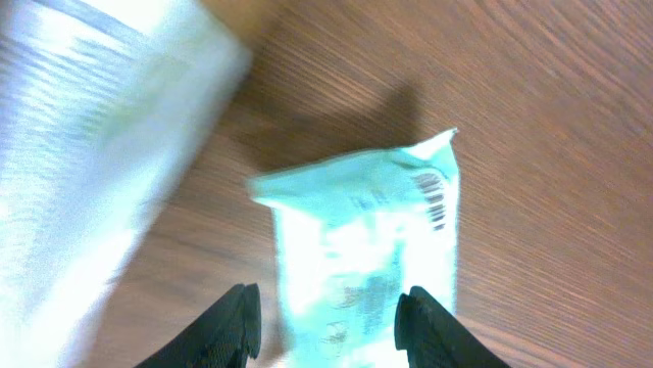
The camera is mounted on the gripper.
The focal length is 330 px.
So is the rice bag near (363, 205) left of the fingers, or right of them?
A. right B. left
A.
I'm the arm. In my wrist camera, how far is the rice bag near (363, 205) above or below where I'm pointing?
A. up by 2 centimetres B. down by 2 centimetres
A.
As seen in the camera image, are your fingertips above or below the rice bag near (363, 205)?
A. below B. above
A.
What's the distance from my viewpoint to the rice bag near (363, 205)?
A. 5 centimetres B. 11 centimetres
B.
